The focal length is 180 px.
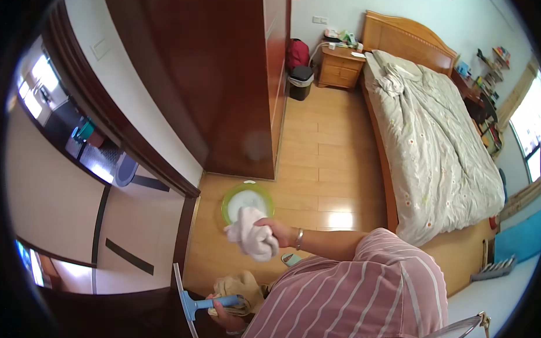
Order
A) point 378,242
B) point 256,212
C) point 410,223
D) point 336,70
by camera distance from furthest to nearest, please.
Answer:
point 336,70
point 410,223
point 256,212
point 378,242

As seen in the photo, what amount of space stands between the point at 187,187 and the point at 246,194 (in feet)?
1.403

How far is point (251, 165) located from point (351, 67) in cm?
142.6

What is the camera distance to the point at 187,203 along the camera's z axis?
133.4 centimetres

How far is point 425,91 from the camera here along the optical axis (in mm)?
1121

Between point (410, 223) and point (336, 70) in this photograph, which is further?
point (336, 70)

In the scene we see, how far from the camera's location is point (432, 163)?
2.770 ft

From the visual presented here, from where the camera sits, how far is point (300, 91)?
5.622ft

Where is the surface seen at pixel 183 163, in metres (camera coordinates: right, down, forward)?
(-0.555, -0.032, 1.046)

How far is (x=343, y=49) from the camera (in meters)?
1.453

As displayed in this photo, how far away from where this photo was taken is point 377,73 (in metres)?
1.302

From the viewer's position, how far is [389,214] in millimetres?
990

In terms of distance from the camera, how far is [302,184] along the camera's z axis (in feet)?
4.402

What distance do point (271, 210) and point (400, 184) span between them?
88.1cm

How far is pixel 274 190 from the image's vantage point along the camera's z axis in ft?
4.263

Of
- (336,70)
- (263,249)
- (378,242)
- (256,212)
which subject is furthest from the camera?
(336,70)

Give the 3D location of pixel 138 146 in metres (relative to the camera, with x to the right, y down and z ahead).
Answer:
(-0.645, -0.099, 0.693)

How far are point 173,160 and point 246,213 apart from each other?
70.2cm

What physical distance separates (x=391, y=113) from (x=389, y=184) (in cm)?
51.9

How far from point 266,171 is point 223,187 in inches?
13.68

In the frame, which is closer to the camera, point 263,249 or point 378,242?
point 378,242

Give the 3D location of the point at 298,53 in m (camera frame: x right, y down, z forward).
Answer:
(0.295, -1.302, 1.700)

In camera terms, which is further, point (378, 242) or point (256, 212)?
point (256, 212)
